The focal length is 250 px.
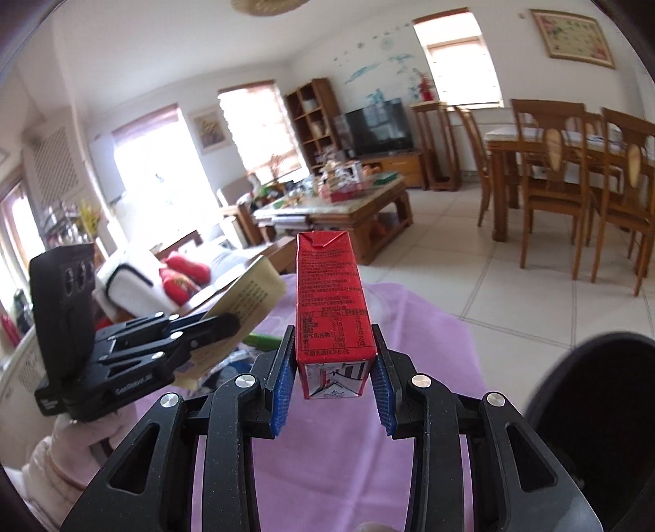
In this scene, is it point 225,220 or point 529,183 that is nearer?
point 529,183

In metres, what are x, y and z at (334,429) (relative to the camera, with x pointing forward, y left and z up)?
(0.204, -0.006, -0.145)

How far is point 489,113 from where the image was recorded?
2.14 meters

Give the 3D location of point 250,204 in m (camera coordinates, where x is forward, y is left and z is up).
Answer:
(3.018, 0.976, 0.870)

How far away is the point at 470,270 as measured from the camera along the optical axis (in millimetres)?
1418

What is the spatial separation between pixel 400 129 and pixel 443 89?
0.86 metres

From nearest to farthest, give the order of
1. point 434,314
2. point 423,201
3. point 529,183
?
point 434,314
point 529,183
point 423,201

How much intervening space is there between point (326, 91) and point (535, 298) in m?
3.99

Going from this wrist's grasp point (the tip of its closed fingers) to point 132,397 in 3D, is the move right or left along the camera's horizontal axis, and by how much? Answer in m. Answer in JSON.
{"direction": "left", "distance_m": 0.104}

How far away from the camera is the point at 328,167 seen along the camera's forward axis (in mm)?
2328

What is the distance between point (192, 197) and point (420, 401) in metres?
3.76

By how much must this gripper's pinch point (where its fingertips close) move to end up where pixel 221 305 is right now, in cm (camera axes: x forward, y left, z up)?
(4.7, 8.0, 1.3)

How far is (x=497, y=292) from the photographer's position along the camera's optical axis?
118.2 centimetres

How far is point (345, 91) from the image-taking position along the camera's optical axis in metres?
3.26

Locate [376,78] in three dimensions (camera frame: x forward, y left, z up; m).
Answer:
(2.811, -0.697, 2.806)

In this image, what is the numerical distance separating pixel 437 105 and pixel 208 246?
2981 millimetres

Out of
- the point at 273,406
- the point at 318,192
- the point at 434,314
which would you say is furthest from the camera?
the point at 318,192

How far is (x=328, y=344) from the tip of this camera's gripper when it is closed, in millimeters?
37

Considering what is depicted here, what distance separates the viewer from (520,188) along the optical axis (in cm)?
189.4

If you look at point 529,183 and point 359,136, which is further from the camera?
point 359,136

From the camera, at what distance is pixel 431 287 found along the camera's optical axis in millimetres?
1420

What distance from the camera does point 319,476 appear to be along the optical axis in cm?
16.6

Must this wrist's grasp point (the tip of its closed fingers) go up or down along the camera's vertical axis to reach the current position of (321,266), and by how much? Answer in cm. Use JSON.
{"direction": "up", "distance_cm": 4.0}

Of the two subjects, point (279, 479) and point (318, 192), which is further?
point (318, 192)

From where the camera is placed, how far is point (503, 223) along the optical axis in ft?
4.86

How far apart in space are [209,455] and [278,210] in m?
2.39

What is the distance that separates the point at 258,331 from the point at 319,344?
30.3 cm
